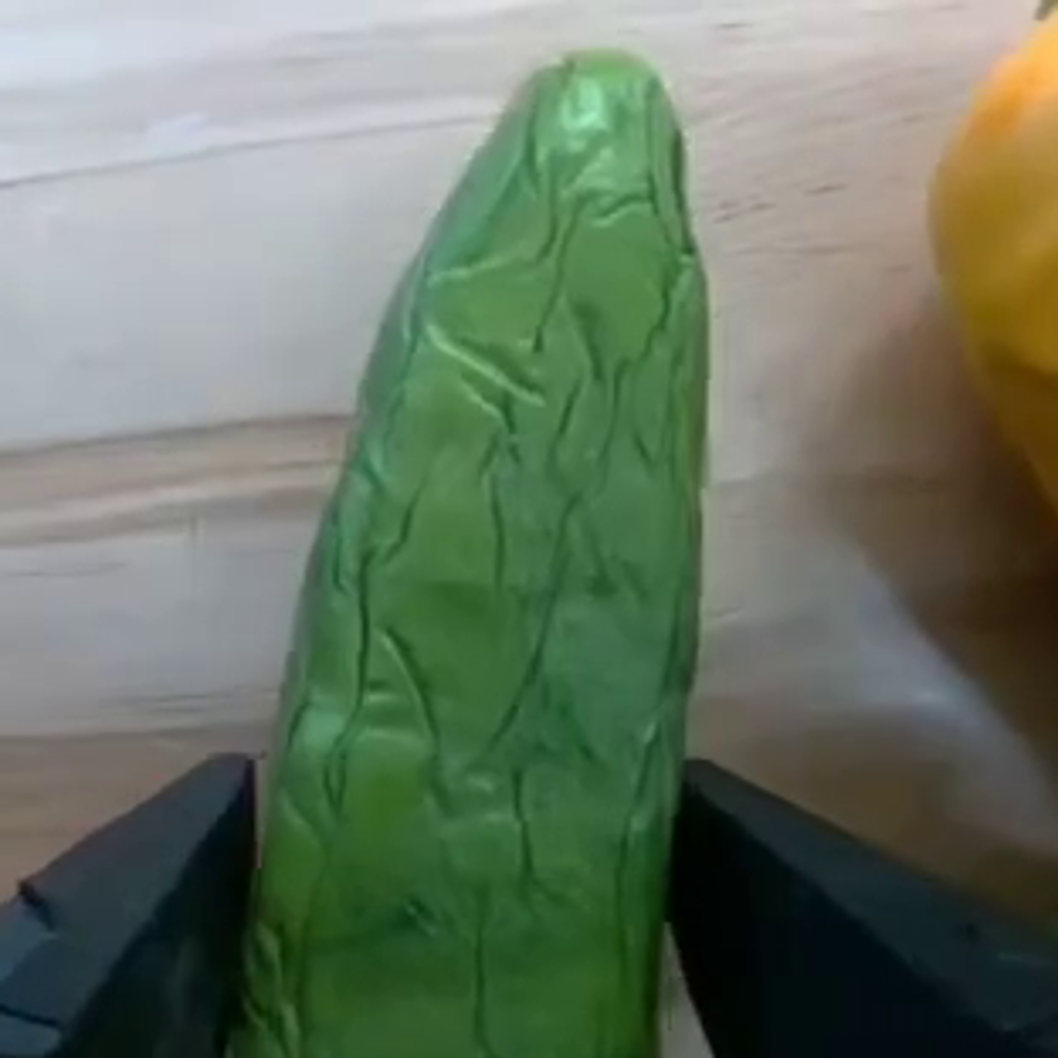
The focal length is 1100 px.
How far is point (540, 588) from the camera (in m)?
0.09
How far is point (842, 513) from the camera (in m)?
0.12
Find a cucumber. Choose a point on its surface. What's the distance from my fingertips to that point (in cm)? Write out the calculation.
Where the fingertips would meet: pixel (478, 812), depth ≈ 11.0 cm
Cucumber: pixel (473, 781), depth ≈ 8.6 cm
Forward = object depth - fingertip depth = 8.6 - 11.0 = -2.4 cm
Right of the fingertips ≈ -0.3 cm
Down from the fingertips ≈ -0.6 cm
Straight-line distance = √(forward² + right² + down²) = √((-2.4)² + (-0.3)² + (-0.6)²) = 2.5 cm
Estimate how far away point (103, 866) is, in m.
0.08
